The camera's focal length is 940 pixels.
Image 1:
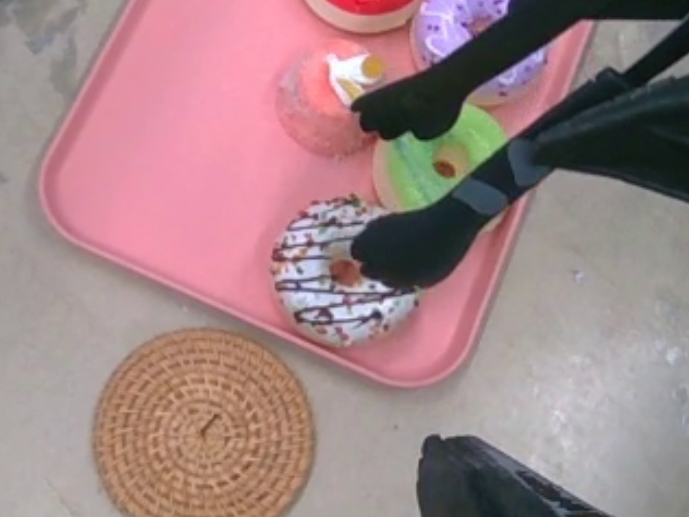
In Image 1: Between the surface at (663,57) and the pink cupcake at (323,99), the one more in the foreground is the surface at (663,57).
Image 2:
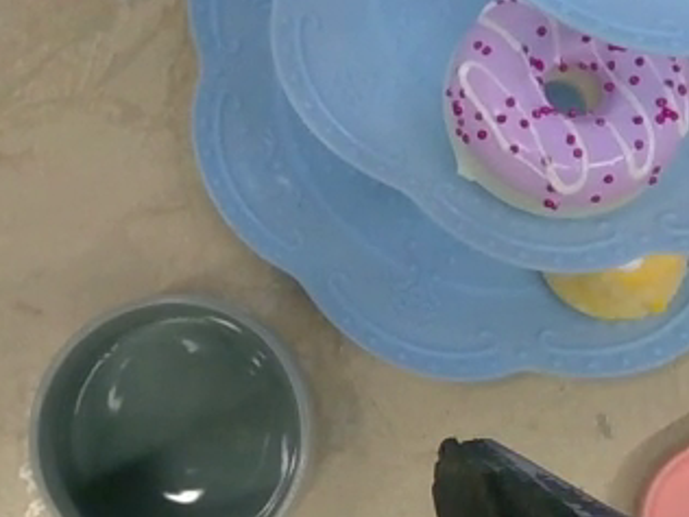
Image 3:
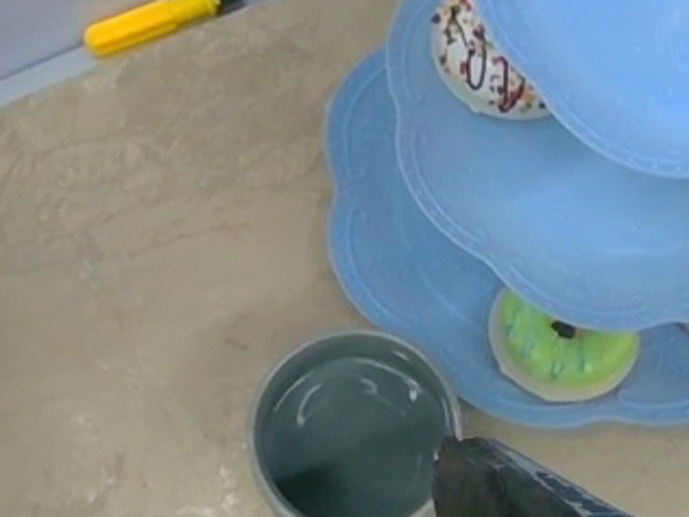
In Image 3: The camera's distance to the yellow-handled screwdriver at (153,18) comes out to 559 mm.
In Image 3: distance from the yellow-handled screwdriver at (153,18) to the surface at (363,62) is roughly 135 mm
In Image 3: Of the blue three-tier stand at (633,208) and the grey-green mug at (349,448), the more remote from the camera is the grey-green mug.
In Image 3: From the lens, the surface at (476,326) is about 482 mm away.
